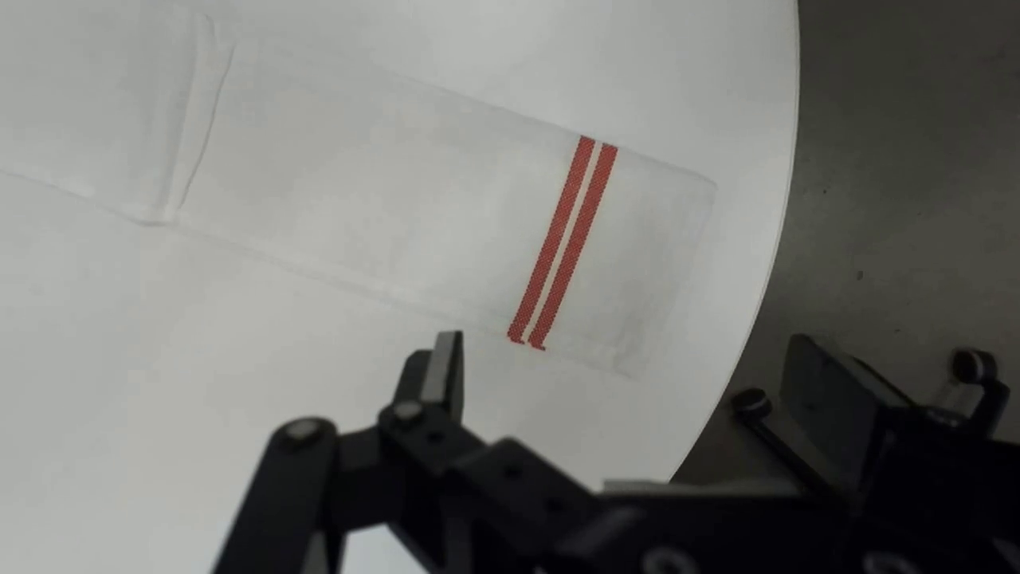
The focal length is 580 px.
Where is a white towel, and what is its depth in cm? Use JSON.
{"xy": [465, 212], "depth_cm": 38.0}
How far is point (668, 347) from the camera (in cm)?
38.3
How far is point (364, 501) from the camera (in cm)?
10.7
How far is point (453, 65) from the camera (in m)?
0.363
